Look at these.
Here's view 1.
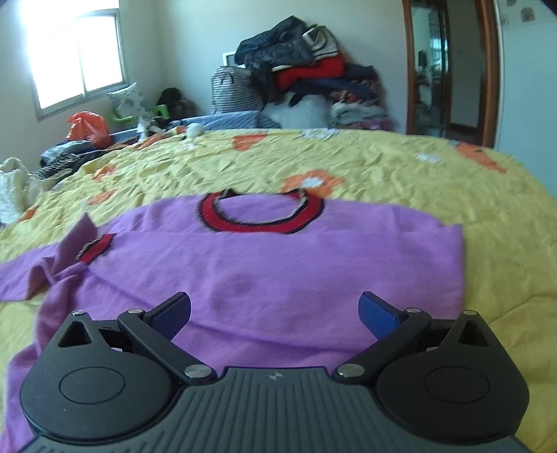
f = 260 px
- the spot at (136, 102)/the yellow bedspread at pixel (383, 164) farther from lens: The spot at (136, 102).
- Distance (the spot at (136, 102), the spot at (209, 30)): 1.09 m.
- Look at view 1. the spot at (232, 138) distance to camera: 0.70 m.
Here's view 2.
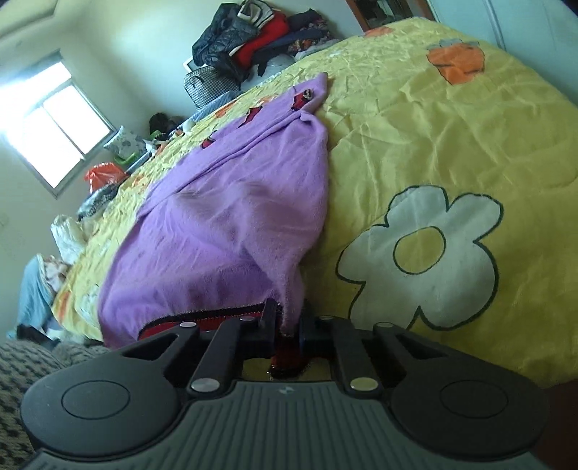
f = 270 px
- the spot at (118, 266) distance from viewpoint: 0.42 m.
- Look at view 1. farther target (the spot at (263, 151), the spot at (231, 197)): The spot at (263, 151).
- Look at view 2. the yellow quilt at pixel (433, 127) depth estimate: 0.19 m.
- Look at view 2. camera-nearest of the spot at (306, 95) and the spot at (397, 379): The spot at (397, 379).
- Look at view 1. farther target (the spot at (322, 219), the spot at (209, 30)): The spot at (209, 30).
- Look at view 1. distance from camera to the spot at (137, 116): 2.07 m.
